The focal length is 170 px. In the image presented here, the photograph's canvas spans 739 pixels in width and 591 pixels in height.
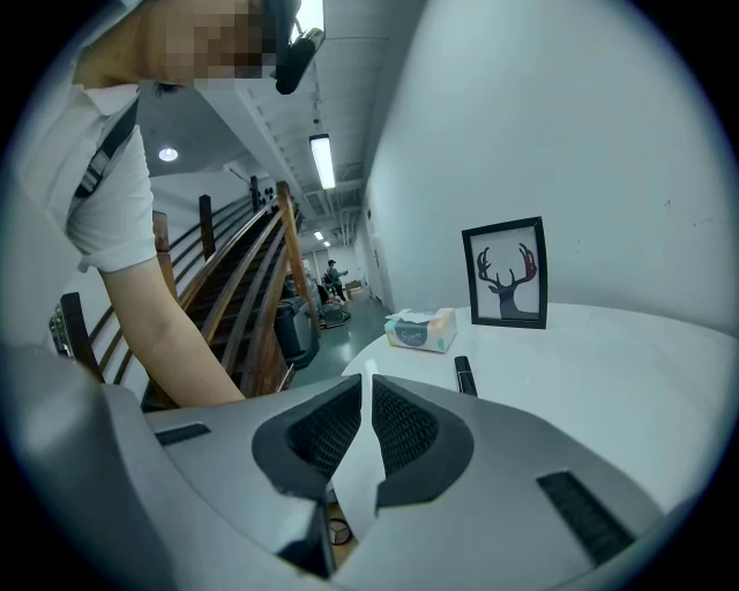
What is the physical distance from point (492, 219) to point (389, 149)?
132.2 centimetres

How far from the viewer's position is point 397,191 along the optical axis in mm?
1461

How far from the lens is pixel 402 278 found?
199.6 cm

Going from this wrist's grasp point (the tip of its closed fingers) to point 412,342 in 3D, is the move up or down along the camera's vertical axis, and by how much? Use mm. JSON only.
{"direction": "down", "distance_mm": 37}

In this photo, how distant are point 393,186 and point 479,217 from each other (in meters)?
1.17

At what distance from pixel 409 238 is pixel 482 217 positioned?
903mm

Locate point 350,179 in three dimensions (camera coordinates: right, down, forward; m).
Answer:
(-0.329, -2.044, 2.780)

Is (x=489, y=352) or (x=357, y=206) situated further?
(x=357, y=206)

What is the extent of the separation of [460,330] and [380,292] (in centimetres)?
340.0

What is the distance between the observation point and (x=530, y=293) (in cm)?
25.5

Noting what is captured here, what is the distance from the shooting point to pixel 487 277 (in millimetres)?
310

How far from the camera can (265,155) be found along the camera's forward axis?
1499 mm

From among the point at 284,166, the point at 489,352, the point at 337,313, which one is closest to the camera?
the point at 489,352

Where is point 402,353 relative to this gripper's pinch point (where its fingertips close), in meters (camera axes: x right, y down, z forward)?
(0.071, 0.061, 0.212)

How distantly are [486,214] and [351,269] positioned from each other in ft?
12.20

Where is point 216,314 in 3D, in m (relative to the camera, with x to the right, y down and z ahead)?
(-0.767, 0.104, 0.713)

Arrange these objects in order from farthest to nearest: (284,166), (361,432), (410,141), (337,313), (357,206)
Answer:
(357,206)
(337,313)
(284,166)
(410,141)
(361,432)

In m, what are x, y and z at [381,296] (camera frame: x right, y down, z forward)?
(0.268, 0.044, 3.656)

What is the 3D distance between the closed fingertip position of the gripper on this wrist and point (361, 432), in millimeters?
117

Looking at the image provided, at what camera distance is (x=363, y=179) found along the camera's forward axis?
2.70 meters

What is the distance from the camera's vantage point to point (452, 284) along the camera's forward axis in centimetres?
99.6

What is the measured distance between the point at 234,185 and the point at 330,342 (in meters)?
4.19

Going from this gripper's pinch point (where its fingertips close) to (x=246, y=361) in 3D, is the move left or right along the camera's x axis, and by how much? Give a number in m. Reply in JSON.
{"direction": "left", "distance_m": 0.836}

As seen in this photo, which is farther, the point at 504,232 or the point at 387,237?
the point at 387,237

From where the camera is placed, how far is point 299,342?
5.821 ft

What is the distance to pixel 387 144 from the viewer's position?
52.67 inches
